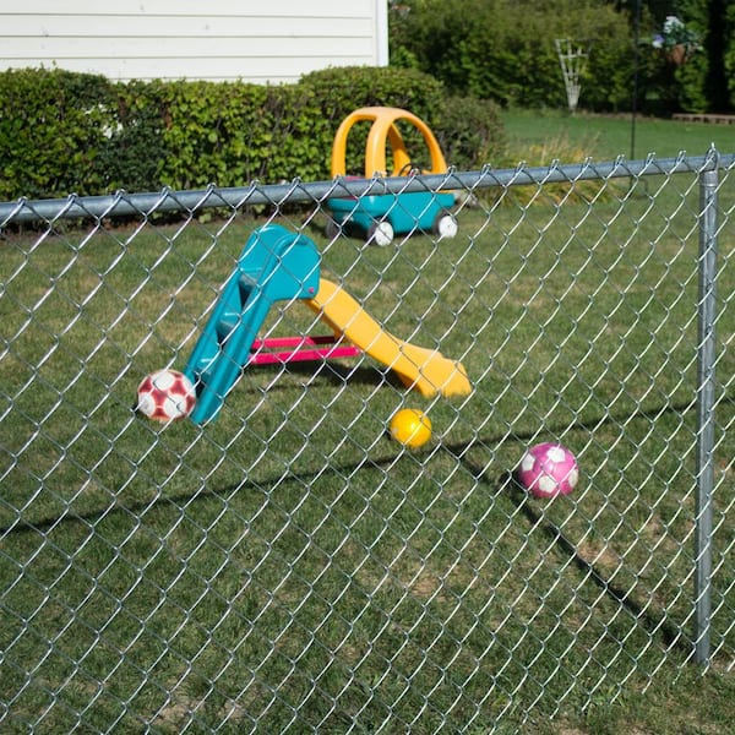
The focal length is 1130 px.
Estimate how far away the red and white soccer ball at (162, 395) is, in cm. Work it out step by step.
Edge pixels: (136, 397), (196, 397)
Real size ≈ 26.9 cm
Size in pixels = 196 - 136 = 60 px
Distance = focal length × real size / size in pixels = 1130 × 26.9 / 60 = 506.6 cm
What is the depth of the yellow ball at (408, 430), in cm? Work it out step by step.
Edge pixels: (389, 428), (431, 428)
Real size ≈ 18.1 cm
Size in pixels = 431 - 389 = 42 px
Distance = focal length × real size / size in pixels = 1130 × 18.1 / 42 = 487.0 cm
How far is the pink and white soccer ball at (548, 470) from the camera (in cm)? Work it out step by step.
Edge pixels: (517, 470), (578, 470)
Real size ≈ 23.4 cm
Size in pixels = 578 - 517 = 61 px
Distance = focal length × real size / size in pixels = 1130 × 23.4 / 61 = 433.5 cm
